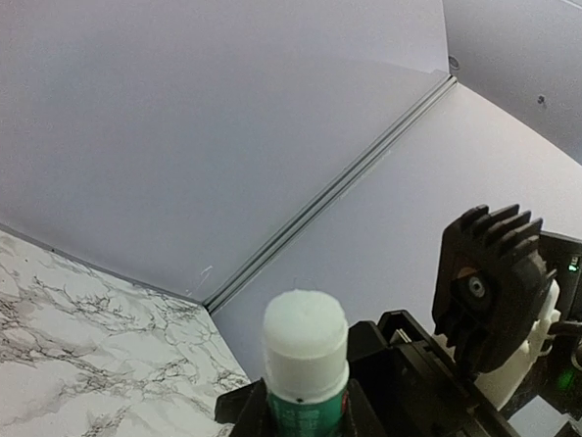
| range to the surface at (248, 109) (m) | 0.563 |
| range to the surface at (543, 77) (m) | 1.525 |
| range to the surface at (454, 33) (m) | 1.833 |
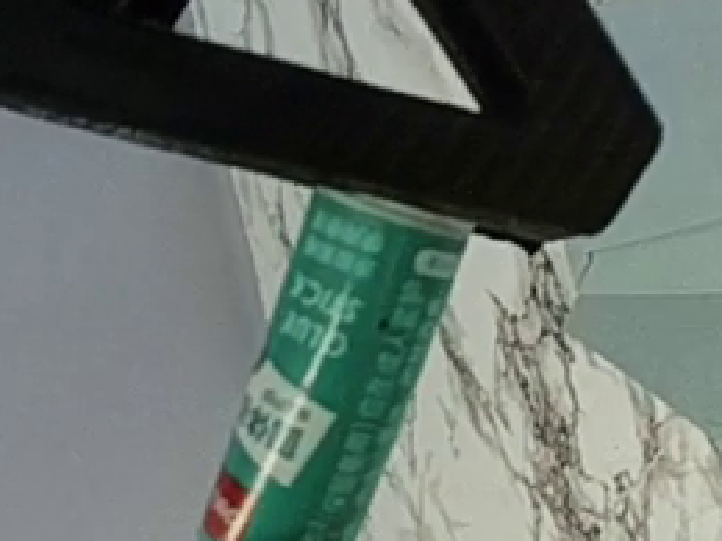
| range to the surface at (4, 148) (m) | 0.632 |
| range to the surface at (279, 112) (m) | 0.087 |
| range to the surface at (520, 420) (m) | 0.452 |
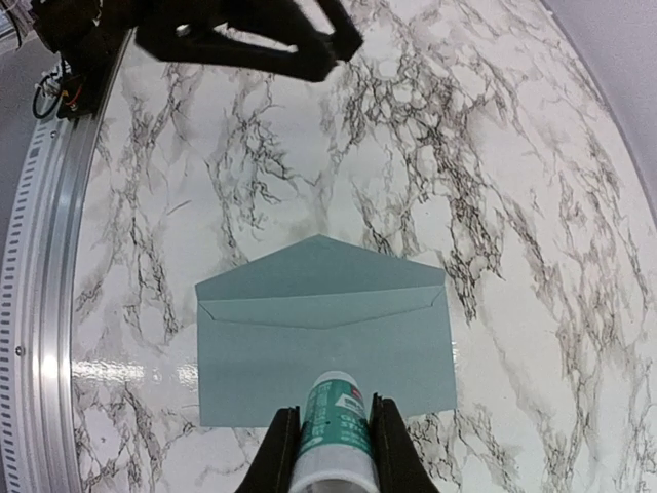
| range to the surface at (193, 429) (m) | 0.264 |
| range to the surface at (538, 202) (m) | 0.331 |
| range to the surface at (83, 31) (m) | 0.314 |
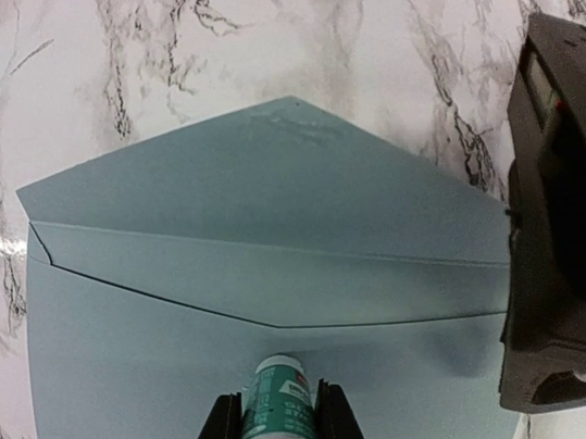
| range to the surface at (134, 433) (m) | 0.130 |
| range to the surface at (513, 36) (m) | 0.131 |
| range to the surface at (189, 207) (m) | 0.130 |
